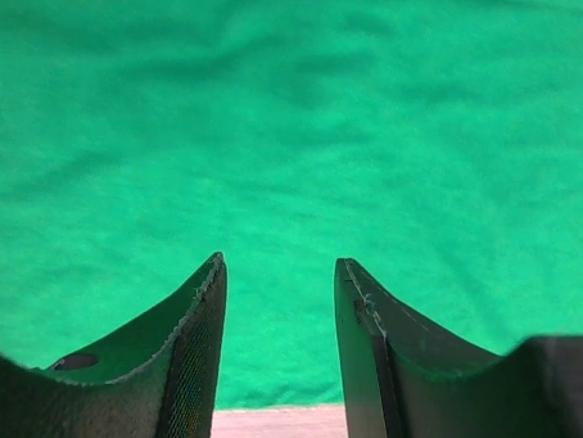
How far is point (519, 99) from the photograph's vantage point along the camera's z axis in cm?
20.4

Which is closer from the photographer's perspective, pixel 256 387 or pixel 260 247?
pixel 260 247

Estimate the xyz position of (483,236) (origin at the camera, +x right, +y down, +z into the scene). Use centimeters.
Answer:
(9.2, 0.9, 24.1)

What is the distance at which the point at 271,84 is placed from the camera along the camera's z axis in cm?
18.4

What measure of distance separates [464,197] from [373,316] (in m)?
0.146

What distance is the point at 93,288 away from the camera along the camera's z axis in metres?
0.222

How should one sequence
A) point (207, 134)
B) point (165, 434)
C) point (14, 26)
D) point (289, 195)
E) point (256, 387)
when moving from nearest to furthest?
1. point (165, 434)
2. point (14, 26)
3. point (207, 134)
4. point (289, 195)
5. point (256, 387)

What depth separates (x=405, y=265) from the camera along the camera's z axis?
244mm

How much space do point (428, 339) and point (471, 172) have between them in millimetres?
151

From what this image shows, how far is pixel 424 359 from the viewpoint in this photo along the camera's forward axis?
0.075 m

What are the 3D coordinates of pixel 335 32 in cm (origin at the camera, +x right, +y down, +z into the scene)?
(1.6, -6.7, 17.8)

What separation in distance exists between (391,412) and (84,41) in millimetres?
153

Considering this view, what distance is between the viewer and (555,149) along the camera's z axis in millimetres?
220

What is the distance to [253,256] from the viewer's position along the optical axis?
227 mm

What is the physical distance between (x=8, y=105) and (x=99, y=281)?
8.3cm

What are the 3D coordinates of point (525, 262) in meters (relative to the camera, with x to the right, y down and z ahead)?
(0.119, 0.022, 0.256)

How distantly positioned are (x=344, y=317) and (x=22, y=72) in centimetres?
13.6

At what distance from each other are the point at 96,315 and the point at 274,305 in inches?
3.20

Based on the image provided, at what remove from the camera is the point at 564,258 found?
0.848ft

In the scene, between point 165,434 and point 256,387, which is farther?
point 256,387

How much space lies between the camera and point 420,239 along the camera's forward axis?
0.776 ft

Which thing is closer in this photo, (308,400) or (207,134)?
(207,134)

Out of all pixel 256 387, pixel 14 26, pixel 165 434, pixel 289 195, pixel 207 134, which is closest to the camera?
pixel 165 434
